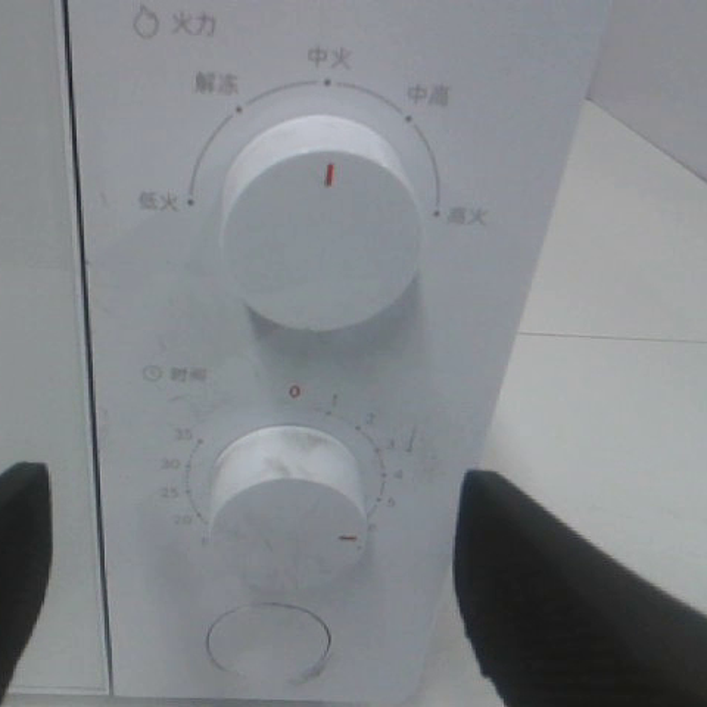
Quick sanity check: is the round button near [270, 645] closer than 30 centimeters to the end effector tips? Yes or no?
yes
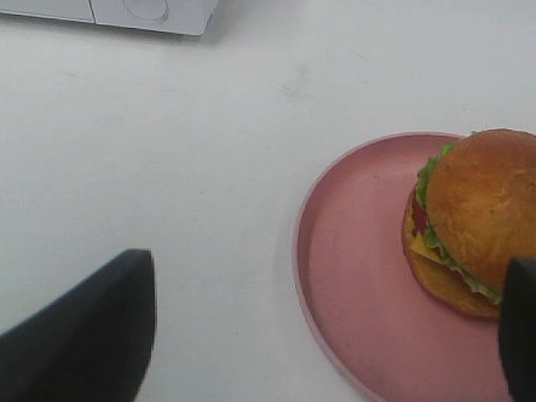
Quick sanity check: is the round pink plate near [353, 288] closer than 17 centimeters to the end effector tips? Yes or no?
no
